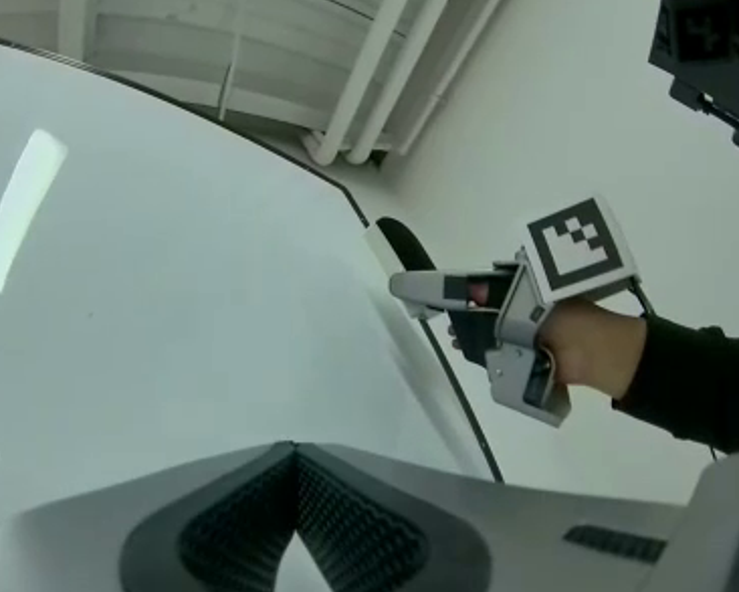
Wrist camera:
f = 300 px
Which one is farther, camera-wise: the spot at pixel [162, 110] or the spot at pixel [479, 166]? The spot at pixel [479, 166] sits farther back.
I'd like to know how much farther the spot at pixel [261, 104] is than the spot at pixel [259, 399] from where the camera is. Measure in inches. By about 40.3 in.
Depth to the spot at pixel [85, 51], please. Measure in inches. 26.2 in or so.
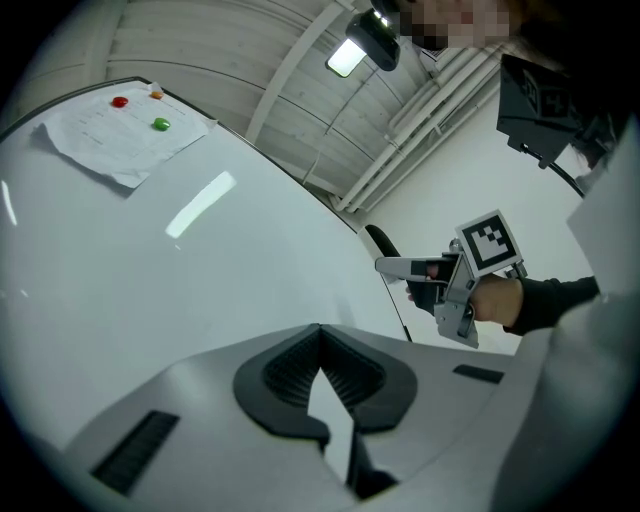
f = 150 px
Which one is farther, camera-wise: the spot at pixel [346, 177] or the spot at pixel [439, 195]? The spot at pixel [346, 177] sits farther back.
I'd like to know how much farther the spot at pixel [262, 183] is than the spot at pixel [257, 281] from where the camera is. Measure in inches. By about 4.9 in.
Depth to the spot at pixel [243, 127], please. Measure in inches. 40.7 in or so.
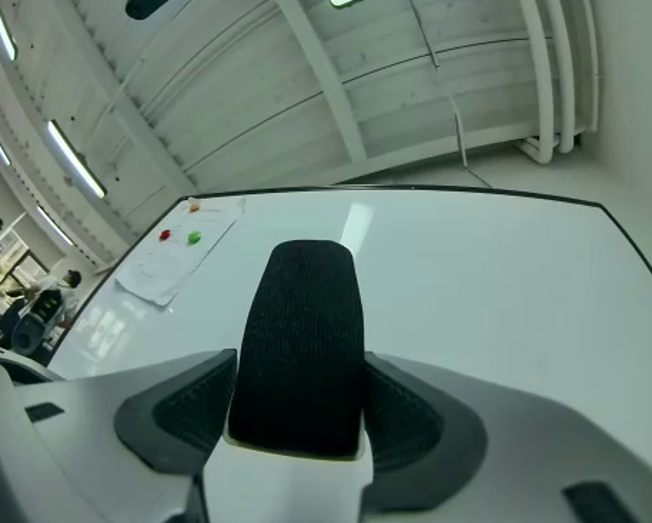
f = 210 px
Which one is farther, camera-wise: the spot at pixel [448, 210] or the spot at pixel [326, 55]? The spot at pixel [326, 55] sits farther back.
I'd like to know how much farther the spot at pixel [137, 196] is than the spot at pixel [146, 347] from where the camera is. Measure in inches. By about 72.9 in.
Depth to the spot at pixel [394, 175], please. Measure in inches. 57.8 in or so.
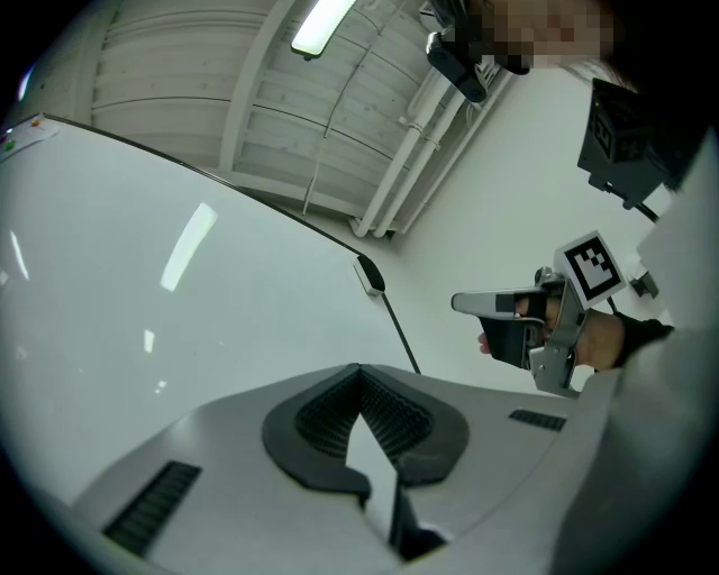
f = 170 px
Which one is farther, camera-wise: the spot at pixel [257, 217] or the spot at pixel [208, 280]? The spot at pixel [257, 217] sits farther back.
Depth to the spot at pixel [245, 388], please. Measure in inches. 4.9 in or so.
